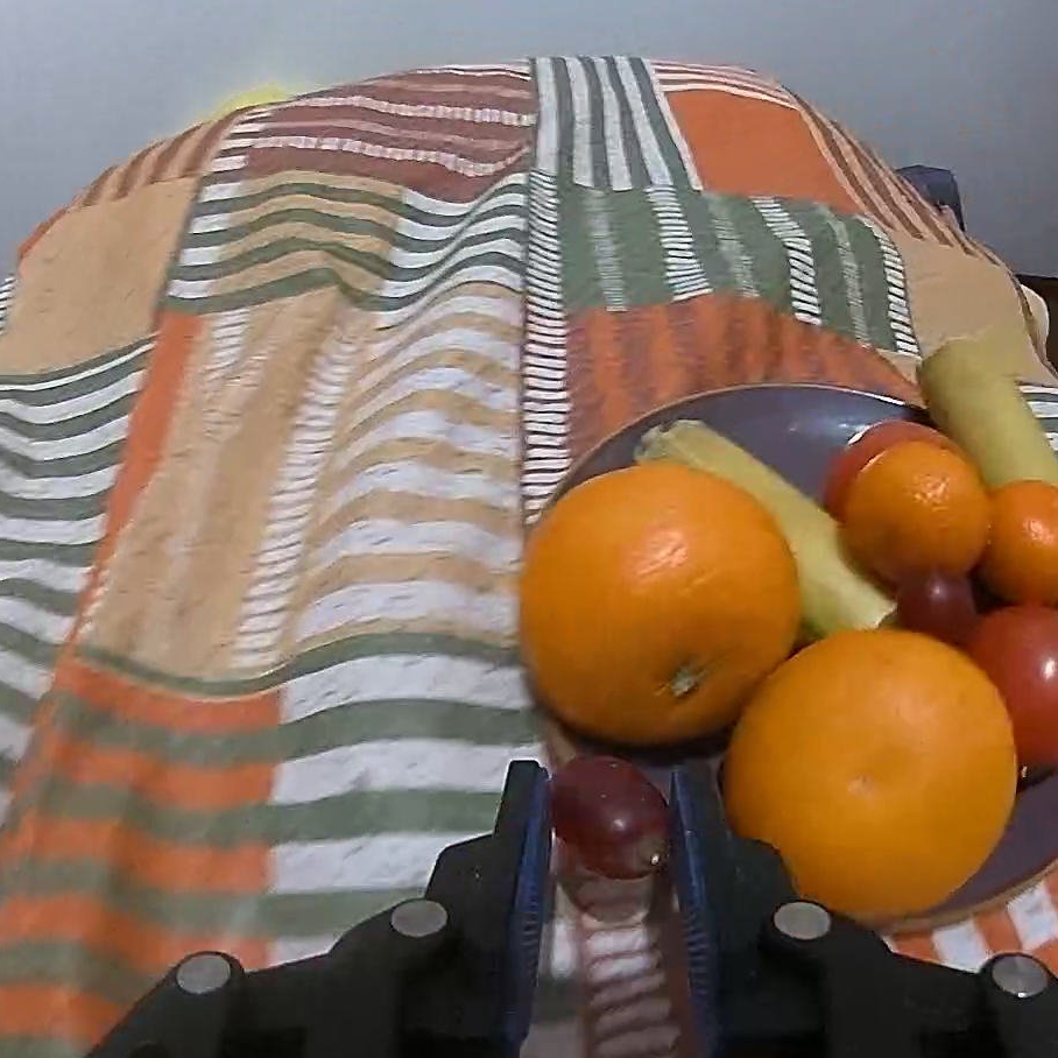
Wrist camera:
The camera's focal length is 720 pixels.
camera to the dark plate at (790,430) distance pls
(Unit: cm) It's 24.7 cm away.
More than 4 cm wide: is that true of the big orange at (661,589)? Yes.
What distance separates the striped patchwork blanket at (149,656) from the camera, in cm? Depth: 18.4 cm.
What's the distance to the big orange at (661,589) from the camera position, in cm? About 14.4 cm.
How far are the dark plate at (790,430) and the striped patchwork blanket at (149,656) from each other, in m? It comes to 0.227 m.
